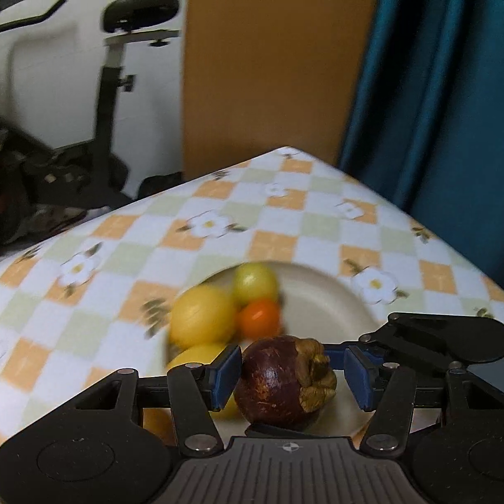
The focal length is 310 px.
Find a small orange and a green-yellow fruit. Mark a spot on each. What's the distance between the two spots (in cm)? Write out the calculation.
Small orange: at (260, 317), depth ≈ 24.8 cm
Green-yellow fruit: at (254, 282), depth ≈ 27.0 cm
Difference across the image ≈ 2.9 cm
Depth difference = 27.0 − 24.8 = 2.2 cm
Straight-line distance = √(difference across the image² + depth difference²) = √(2.9² + 2.2²) = 3.6 cm
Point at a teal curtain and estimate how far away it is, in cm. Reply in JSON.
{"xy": [482, 123], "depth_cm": 33.7}
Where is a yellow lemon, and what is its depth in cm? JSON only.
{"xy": [202, 315], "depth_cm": 23.1}
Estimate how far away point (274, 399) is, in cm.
13.6
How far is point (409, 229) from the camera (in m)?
0.432
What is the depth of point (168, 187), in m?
1.092
